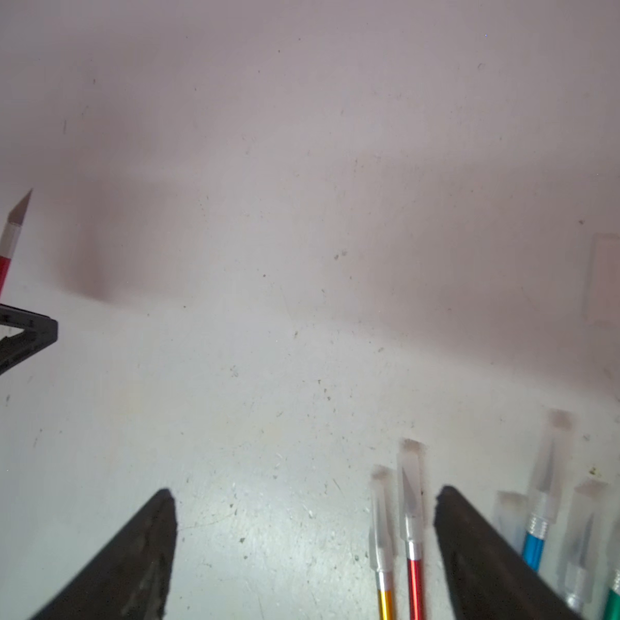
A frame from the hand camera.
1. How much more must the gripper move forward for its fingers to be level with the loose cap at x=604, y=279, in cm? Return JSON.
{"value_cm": 10.6}
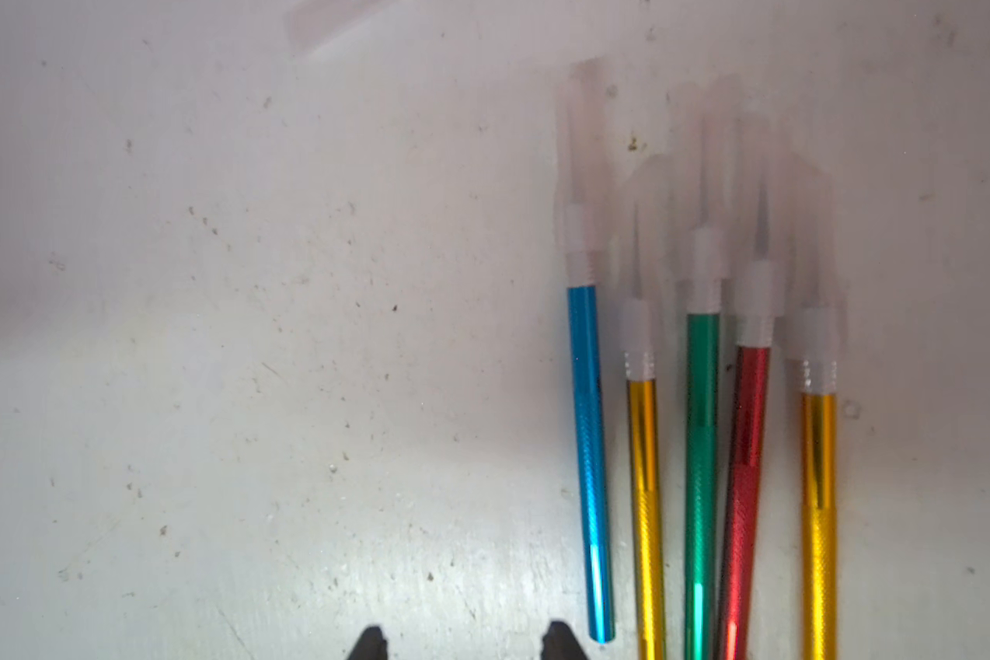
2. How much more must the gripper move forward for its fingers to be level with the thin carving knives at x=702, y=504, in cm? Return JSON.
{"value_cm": 4.6}
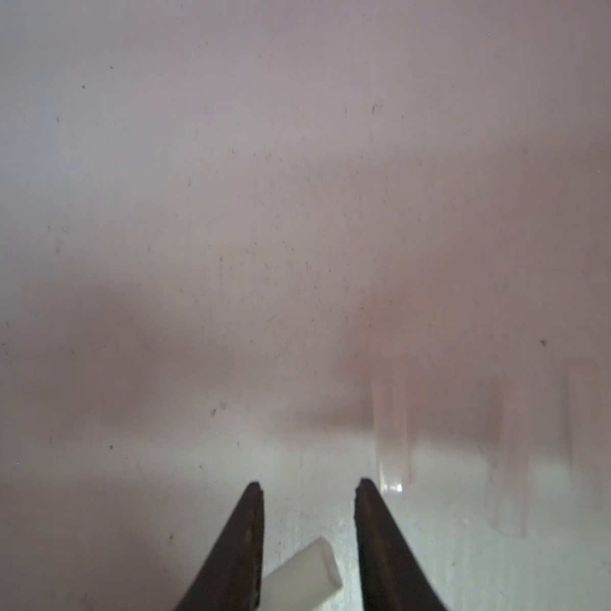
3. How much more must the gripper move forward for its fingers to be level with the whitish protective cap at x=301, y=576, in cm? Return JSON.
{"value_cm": 1.6}
